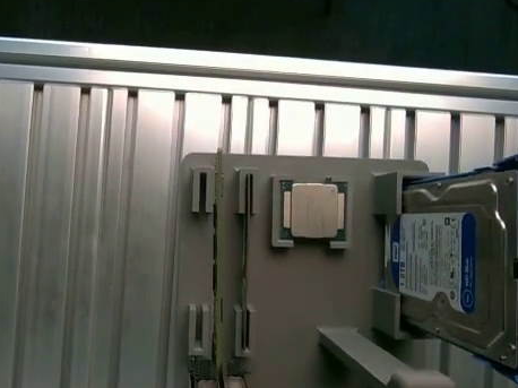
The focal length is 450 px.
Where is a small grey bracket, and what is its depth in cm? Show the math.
Pixel: (203, 175)
Edge pixels: (203, 167), (203, 213)
Span in pixels = 213 - 167 = 46 px
Actual span ≈ 3.6 cm
Depth = focal length · actual span / span in pixels = 450 · 3.6 / 46 = 35.2 cm
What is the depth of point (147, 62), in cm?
37.6
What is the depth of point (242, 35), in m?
1.252
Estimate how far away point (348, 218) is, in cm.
35.5
